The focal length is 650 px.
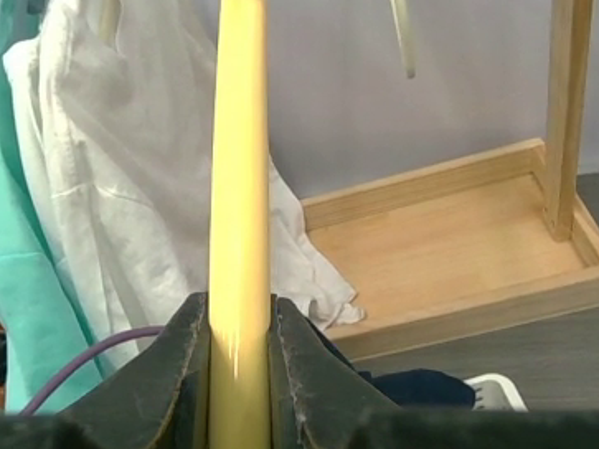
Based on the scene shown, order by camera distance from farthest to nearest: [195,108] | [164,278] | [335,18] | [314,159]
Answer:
[314,159], [335,18], [195,108], [164,278]

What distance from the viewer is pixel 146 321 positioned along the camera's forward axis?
1.525 ft

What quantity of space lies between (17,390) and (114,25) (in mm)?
317

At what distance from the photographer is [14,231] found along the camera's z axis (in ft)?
1.35

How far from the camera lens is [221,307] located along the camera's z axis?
117mm

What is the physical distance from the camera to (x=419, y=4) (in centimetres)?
75.3

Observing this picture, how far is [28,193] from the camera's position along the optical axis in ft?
1.40

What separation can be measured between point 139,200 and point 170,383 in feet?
1.17

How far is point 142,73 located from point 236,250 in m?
0.52

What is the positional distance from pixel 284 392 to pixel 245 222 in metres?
0.04

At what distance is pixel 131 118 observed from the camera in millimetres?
540

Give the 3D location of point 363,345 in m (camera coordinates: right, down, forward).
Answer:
(0.071, 0.136, 0.734)

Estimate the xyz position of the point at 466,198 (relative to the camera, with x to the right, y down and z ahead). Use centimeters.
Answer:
(21.9, -3.4, 87.9)

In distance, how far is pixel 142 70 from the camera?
597mm

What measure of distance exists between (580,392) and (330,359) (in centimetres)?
64.4

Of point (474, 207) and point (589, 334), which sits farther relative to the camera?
point (474, 207)

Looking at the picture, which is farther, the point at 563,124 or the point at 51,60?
the point at 563,124

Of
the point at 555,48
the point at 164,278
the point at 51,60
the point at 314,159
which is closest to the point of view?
the point at 51,60

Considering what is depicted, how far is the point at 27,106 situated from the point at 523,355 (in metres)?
0.55

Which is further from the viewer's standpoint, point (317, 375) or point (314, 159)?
point (314, 159)

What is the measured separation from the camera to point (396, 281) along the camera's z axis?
811 mm

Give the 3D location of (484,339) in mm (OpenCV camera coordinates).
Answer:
(203, 127, 733)

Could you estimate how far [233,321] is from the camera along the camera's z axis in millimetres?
115
